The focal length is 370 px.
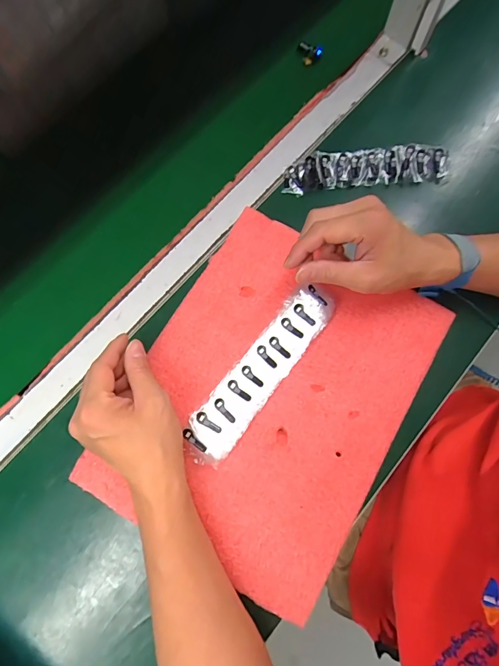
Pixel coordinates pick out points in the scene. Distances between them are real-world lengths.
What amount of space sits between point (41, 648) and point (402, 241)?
500 millimetres

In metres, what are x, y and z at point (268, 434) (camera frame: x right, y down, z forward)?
(0.019, 0.103, 0.377)

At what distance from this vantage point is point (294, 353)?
37.9 centimetres

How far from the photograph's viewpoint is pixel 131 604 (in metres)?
0.349

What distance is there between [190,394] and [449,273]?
0.282 m

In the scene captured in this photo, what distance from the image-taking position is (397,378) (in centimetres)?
38.8

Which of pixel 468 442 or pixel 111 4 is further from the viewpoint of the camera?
pixel 111 4

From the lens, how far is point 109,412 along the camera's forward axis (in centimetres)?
30.1

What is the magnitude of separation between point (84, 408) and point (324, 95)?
1.566 ft

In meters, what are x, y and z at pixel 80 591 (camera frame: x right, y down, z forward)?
(-0.161, 0.247, 0.351)

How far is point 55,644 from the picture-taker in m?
0.343

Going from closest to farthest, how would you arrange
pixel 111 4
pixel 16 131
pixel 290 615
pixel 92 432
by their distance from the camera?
pixel 92 432
pixel 290 615
pixel 111 4
pixel 16 131

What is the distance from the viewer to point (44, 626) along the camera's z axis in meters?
0.346

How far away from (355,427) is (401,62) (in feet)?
1.588

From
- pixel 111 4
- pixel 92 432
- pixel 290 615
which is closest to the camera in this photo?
pixel 92 432

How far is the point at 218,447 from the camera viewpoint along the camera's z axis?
1.170ft

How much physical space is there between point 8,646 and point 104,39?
2.257ft

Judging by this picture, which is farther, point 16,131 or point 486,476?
point 16,131

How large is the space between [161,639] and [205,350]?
9.86 inches

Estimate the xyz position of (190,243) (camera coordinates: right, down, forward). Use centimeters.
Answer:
(-7.0, -10.7, 44.4)

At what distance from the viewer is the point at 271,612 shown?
1.108ft

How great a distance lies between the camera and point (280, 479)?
1.198 ft

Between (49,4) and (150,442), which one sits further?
(49,4)
